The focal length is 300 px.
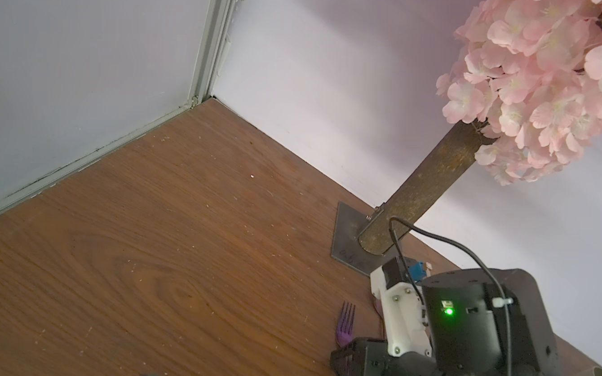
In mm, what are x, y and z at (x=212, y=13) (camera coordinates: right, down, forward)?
(-154, -282, 554)

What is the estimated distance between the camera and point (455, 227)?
0.659 m

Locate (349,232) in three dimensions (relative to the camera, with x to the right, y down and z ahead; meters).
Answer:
(0.091, 0.080, 0.557)

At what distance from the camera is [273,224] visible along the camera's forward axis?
49.4 centimetres

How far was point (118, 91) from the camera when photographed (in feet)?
1.476

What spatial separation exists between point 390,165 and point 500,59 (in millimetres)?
356

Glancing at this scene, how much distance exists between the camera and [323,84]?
2.005ft

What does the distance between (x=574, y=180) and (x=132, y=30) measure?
0.773m

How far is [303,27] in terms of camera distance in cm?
57.9

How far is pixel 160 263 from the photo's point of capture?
1.177 ft

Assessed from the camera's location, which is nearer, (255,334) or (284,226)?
(255,334)

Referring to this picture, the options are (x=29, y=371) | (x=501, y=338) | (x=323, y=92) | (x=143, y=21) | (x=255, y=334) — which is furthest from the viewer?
(x=323, y=92)

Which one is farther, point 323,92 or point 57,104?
point 323,92

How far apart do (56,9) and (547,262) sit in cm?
90.1

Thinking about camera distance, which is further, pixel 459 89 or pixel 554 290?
pixel 554 290

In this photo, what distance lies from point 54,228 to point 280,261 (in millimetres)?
270

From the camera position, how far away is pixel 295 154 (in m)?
0.684

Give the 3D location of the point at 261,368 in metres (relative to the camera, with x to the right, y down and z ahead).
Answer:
(-0.044, 0.190, 0.328)

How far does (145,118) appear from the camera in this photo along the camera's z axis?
1.752 feet

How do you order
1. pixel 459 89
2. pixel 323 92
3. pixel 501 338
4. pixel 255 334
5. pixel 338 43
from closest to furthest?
pixel 501 338, pixel 459 89, pixel 255 334, pixel 338 43, pixel 323 92

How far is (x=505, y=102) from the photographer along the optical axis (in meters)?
0.288

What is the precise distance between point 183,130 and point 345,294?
1.265 ft

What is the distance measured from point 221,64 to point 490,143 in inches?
20.72
